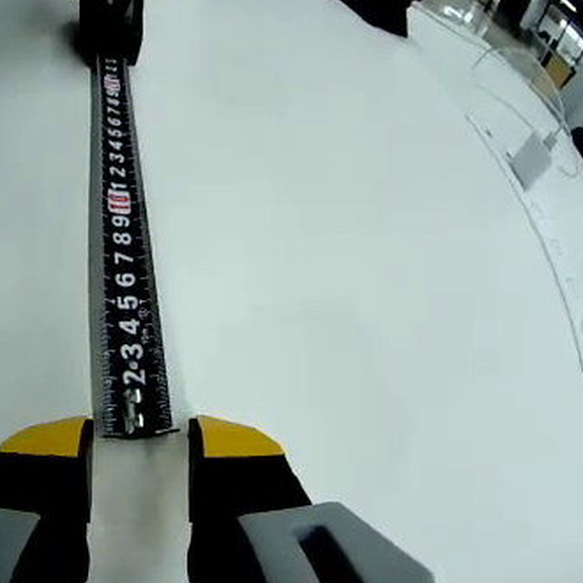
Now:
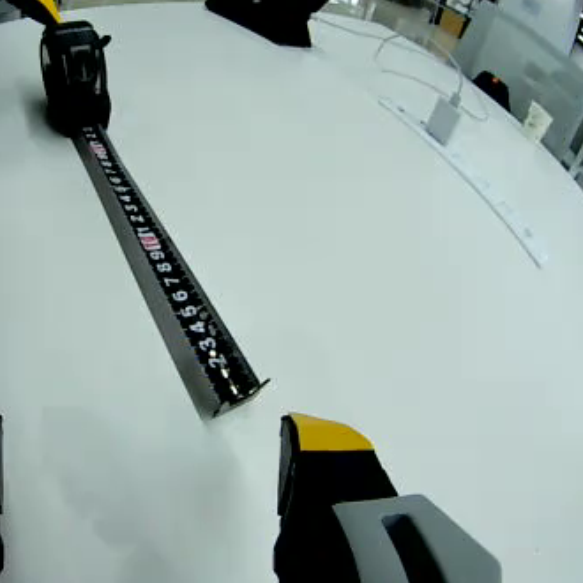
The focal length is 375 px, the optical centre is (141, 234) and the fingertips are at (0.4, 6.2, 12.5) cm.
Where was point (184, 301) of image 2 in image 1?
[128, 287]
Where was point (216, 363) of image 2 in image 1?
[132, 378]
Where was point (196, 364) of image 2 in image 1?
[107, 374]
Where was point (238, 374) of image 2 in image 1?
[152, 405]
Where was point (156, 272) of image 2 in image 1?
[108, 244]
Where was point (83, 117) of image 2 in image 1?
[110, 47]
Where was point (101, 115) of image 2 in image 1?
[128, 48]
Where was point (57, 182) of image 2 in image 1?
[58, 116]
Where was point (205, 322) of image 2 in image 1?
[141, 323]
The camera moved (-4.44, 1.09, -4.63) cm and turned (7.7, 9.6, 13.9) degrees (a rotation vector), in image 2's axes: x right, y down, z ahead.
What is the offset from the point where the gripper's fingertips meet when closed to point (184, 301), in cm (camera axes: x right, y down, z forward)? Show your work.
In image 1: (128, 287)
Lens distortion: small
Without the rotation = (128, 287) rotated by (-7.7, -9.6, -13.9) degrees = (84, 350)
Disparity in x = 84 - 184 = -100 px
Pixels from centre = 84 - 141 = -57 px
Depth = (focal length · move right - pixels from centre · move ahead) / disparity = (375 · (-4.44) - (-57) · (-4.63)) / (-100) = (-1665 - 263.91) / (-100) = -1928.91 / (-100) = 19.3 cm
Right of the camera = (x - centre x) · depth / focal length = (184 - 141) · 19.3 / 375 = 2.2 cm
Down from the camera = (y - centre y) · depth / focal length = (301 - 234) · 19.3 / 375 = 3.4 cm
Offset = (right, down, depth) - fingertips = (2.2, 3.4, 19.3) - (0.4, 6.2, 12.5) = (1.8, -2.8, 6.8) cm
Between the fingers? no
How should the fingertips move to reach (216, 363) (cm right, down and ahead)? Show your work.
In image 1: (132, 378)
Lens distortion: small
Without the rotation = (132, 378) rotated by (-7.7, -9.6, -13.9) degrees = (111, 447)
Disparity in x = 111 - 216 = -105 px
Pixels from centre = 111 - 141 = -30 px
Depth = (focal length · move right - pixels from centre · move ahead) / disparity = (375 · (-4.44) - (-30) · (-4.63)) / (-105) = (-1665 - 138.9) / (-105) = -1803.9 / (-105) = 17.2 cm
Right of the camera ≈ 3.6 cm
Down from the camera ≈ 6.3 cm
Offset = (right, down, depth) - fingertips = (3.6, 6.3, 17.2) - (0.4, 6.2, 12.5) = (3.2, 0.1, 4.7) cm
Between the fingers? no
